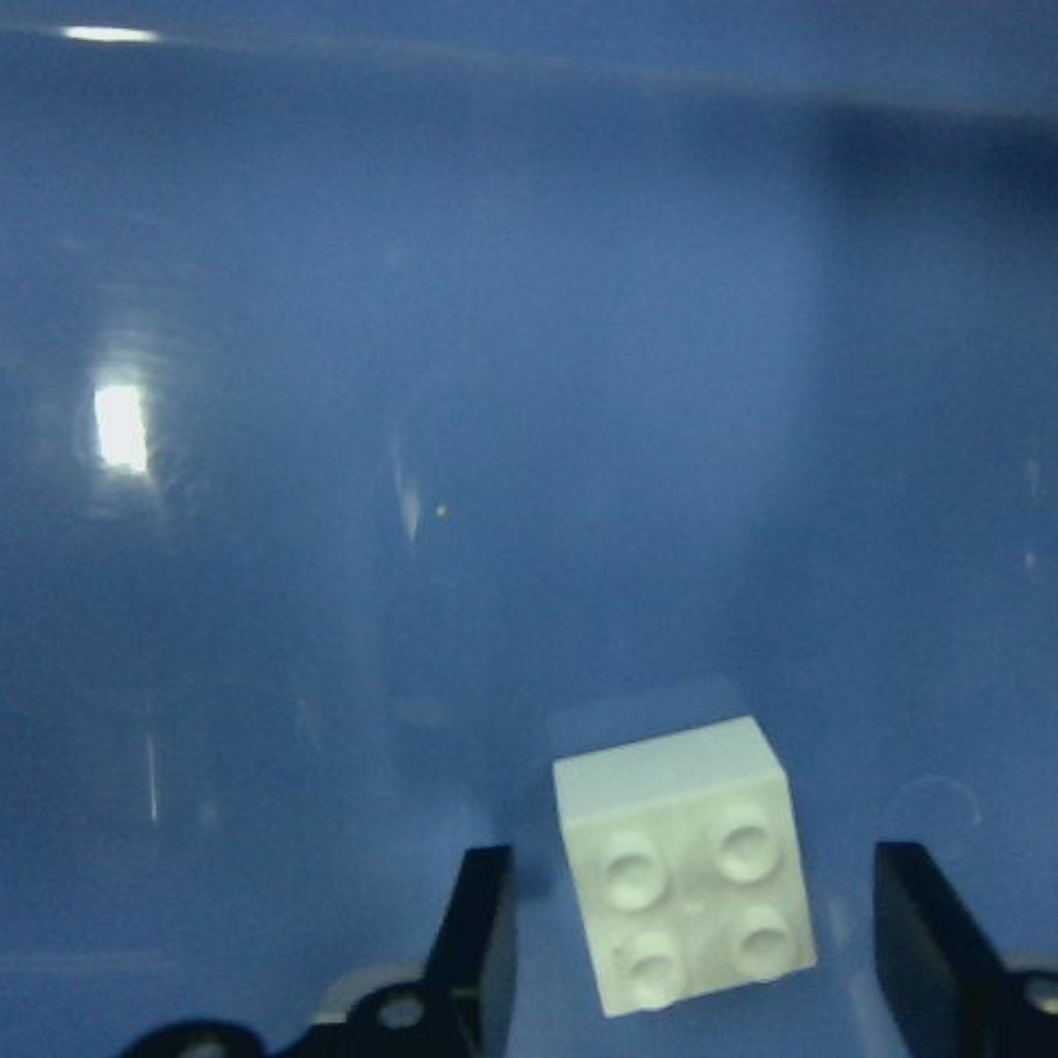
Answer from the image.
In reality, the block is 3.3 centimeters wide.
